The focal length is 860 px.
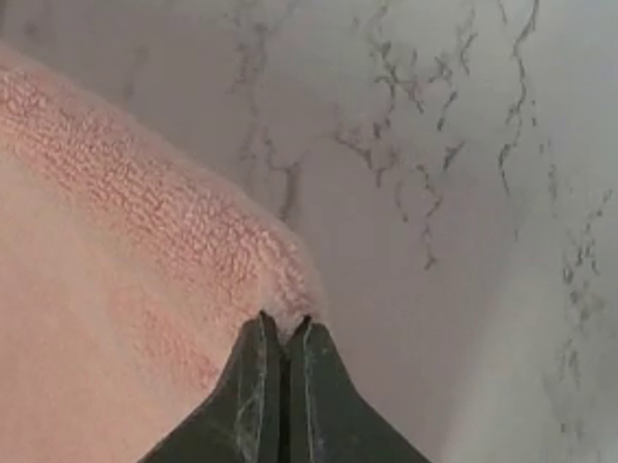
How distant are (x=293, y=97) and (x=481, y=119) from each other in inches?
2.48

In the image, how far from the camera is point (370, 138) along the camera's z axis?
0.27 m

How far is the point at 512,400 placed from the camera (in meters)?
0.26

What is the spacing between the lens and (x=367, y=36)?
27.2cm

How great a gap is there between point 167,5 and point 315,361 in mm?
211

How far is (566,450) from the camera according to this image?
0.25 meters

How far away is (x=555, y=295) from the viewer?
0.25m

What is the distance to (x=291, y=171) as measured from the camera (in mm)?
284

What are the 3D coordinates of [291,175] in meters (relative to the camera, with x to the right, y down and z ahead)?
(-0.006, -0.018, 0.284)

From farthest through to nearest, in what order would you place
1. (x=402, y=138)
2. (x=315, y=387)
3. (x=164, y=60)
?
1. (x=164, y=60)
2. (x=402, y=138)
3. (x=315, y=387)

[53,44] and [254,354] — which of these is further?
[53,44]

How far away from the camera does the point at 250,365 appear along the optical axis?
121 millimetres

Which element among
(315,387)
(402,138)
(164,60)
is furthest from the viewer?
(164,60)

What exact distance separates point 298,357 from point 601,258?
14.7 centimetres

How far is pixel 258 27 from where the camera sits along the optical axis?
287mm

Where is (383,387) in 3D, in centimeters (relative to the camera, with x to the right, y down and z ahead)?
(2.4, 5.0, 27.3)

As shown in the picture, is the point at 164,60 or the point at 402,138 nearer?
the point at 402,138

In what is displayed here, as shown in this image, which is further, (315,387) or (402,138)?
(402,138)

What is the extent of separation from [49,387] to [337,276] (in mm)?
111

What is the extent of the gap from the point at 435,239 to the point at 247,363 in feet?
0.50

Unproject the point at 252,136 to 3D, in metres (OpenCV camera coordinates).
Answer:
(-0.019, -0.032, 0.289)

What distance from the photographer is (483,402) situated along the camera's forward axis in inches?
10.24

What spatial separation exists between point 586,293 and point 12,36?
0.765ft
